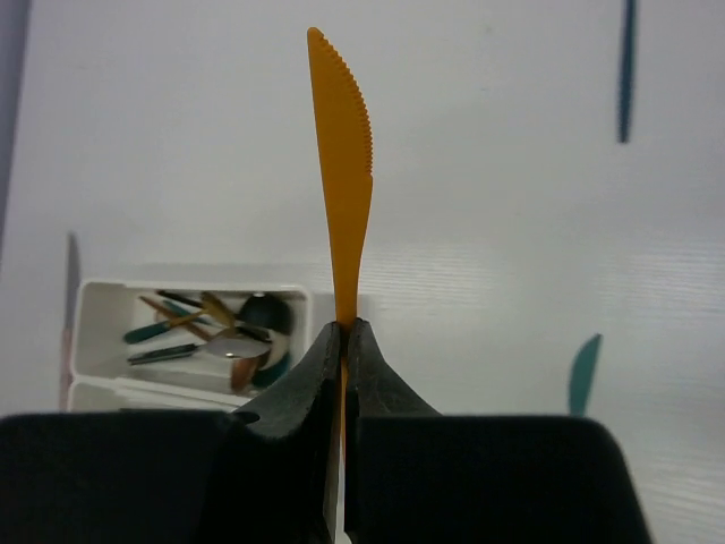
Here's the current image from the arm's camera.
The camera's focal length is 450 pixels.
<question>Pixel (256, 236) and pixel (327, 105): distance? Give it in cm. Answer in a sentence.</question>
<answer>A string stretched from pixel (256, 236) to pixel (327, 105) would measure 33.6 cm.</answer>
<question>Find the depth of pixel (291, 26). Give it in cm. Answer in a sentence.</question>
<answer>Pixel (291, 26) has a depth from the camera of 44.3 cm.</answer>
<question>Could you tell me how far apart pixel (291, 26) and pixel (80, 336) really are? Give it in cm. Answer in a sentence.</question>
<answer>From pixel (291, 26) to pixel (80, 336) it is 37.1 cm.</answer>
<question>What depth would a depth sensor at the camera report for pixel (80, 336)? Give it in cm. Answer in a sentence.</question>
<answer>Looking through the camera, pixel (80, 336) is about 43.6 cm away.</answer>
<question>How far into the scene is pixel (209, 375), counting from the camera? Give it in cm. Answer in a sentence.</question>
<answer>Seen from the camera, pixel (209, 375) lies at a depth of 43.2 cm.</answer>
